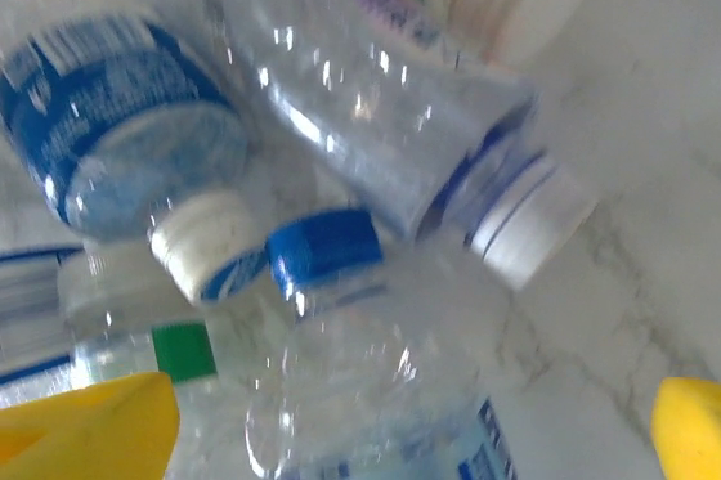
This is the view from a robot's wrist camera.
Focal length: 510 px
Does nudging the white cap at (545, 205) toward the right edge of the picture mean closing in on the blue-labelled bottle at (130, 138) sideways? No.
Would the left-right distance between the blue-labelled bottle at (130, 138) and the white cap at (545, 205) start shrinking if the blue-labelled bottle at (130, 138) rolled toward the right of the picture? Yes.
